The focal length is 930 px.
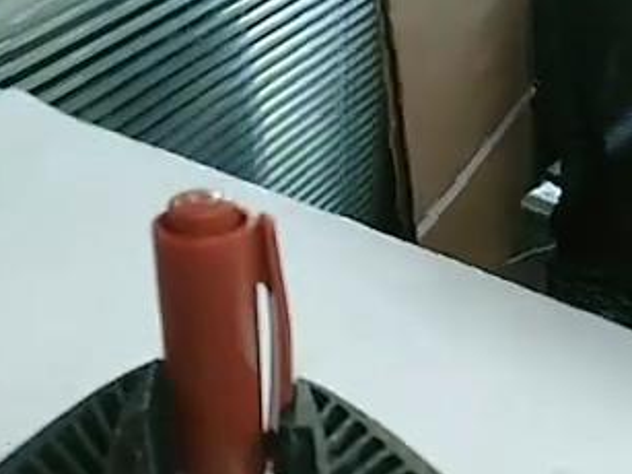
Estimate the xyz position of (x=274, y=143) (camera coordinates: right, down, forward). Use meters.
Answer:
(-0.057, -0.129, 1.277)

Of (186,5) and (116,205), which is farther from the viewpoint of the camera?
(186,5)

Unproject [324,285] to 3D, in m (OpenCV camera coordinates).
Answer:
(0.005, 0.029, 0.563)

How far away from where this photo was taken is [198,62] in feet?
3.63

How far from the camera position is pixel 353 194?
58.37 inches

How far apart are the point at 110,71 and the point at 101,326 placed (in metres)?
0.49

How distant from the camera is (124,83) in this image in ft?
3.34

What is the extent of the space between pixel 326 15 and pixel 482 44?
36.2 cm

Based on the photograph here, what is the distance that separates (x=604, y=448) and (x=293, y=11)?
87.4 centimetres

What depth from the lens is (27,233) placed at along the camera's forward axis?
653 mm

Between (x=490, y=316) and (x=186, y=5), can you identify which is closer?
(x=490, y=316)

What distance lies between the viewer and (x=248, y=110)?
1.21 metres

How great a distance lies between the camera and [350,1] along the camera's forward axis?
4.321 ft

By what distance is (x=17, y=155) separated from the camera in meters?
0.73

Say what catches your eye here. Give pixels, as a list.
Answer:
- red marker [211,289]

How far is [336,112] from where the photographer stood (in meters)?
1.37

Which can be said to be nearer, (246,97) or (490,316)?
(490,316)

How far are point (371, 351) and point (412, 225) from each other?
1.00 metres
